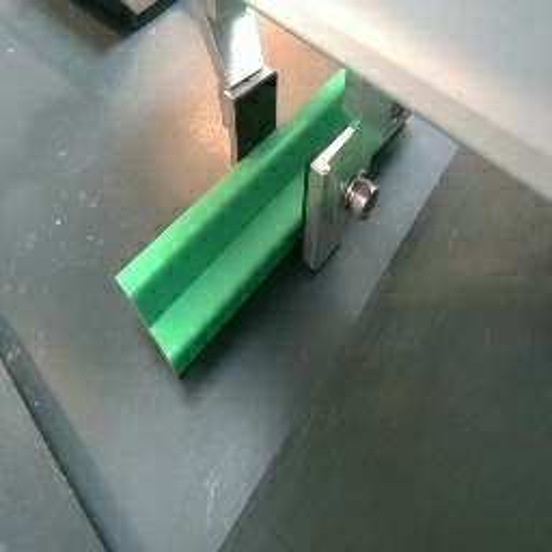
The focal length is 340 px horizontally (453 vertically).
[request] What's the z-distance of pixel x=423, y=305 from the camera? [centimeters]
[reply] 10.0 centimeters
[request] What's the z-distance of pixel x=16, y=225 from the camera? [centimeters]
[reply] 15.9 centimeters
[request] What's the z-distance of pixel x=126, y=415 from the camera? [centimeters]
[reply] 11.9 centimeters
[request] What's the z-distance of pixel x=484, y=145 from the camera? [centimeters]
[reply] 6.2 centimeters
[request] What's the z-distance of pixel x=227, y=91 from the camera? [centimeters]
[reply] 13.3 centimeters
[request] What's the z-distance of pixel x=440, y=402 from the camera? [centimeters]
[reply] 7.4 centimeters
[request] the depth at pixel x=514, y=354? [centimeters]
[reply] 7.0 centimeters
